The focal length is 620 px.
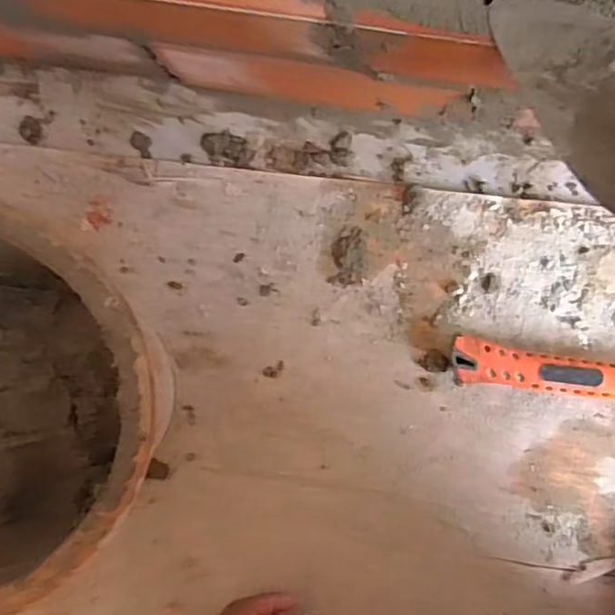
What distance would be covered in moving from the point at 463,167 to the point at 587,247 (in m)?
0.120

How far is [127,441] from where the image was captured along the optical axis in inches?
14.31

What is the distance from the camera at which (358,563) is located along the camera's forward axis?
1.634 feet

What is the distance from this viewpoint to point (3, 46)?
0.606m

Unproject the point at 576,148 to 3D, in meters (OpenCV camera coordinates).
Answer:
(0.155, -0.089, 0.333)

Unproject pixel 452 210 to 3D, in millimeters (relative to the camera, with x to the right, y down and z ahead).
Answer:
(121, -75, 488)

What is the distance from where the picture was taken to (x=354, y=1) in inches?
14.85

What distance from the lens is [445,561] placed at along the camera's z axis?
47.9cm

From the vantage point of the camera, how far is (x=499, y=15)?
35.8cm

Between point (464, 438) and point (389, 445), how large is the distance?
0.062m

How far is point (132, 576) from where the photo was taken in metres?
0.542

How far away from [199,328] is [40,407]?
0.420ft

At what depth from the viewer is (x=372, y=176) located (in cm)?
51.4

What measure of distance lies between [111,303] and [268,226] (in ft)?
0.589

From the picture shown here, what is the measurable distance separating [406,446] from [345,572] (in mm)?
119

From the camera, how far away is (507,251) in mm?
476

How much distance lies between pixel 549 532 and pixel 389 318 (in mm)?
218

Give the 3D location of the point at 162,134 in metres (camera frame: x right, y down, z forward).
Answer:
(-0.106, -0.136, 0.555)
